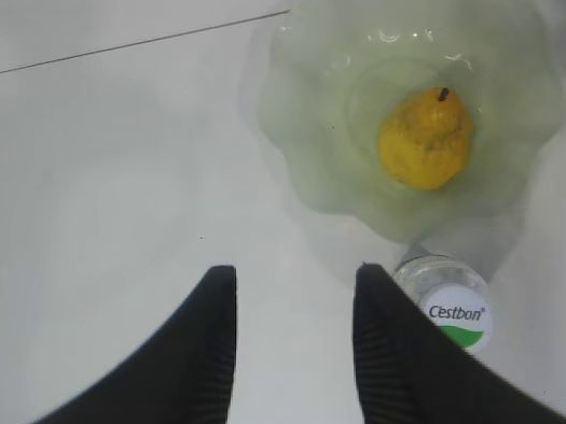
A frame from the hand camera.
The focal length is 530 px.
To be level with the plate at (312, 84), the gripper must still advance 33.5 cm.
